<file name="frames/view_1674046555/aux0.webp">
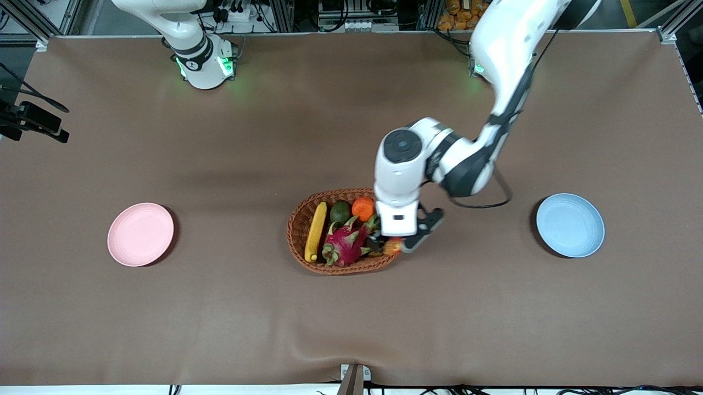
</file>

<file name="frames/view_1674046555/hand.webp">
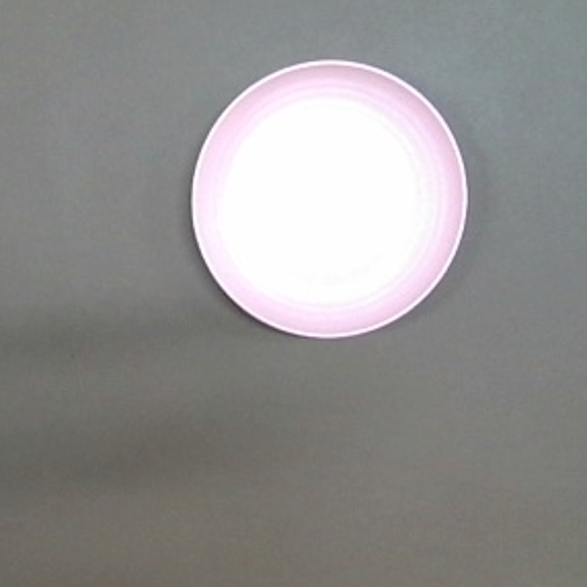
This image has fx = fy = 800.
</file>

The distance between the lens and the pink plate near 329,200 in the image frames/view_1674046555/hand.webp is 583mm.
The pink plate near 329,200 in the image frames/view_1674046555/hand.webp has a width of 197mm.
